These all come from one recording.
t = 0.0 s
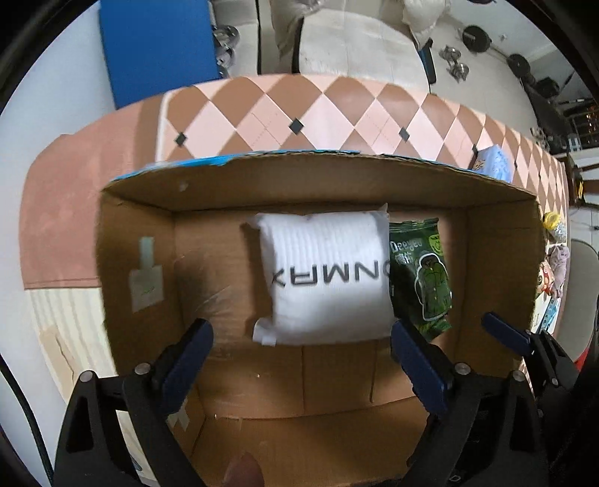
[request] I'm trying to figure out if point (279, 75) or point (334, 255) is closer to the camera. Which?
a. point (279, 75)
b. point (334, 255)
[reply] b
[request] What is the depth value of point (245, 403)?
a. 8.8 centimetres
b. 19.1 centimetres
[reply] b
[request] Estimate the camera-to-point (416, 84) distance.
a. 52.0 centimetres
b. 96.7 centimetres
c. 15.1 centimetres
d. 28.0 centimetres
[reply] a
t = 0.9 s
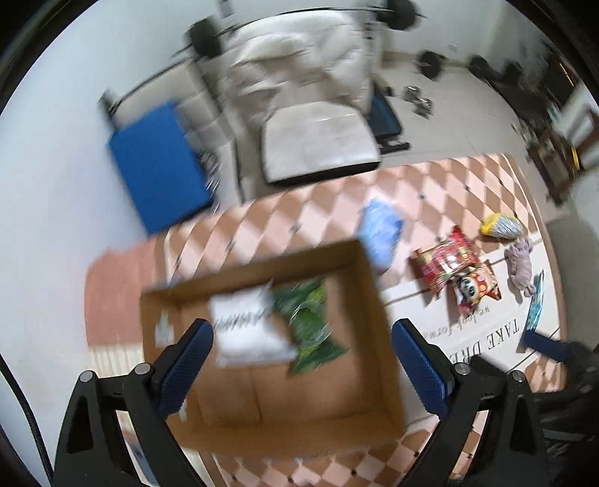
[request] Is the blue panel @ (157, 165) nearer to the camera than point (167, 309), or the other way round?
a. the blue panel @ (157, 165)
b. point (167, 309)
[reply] b
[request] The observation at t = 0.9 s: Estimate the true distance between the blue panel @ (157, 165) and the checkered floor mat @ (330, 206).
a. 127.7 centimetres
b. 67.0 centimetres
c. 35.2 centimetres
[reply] b
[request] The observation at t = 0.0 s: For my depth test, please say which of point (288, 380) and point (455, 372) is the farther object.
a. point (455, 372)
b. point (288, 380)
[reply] b
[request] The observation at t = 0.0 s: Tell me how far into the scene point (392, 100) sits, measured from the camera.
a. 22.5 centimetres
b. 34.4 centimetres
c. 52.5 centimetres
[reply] a
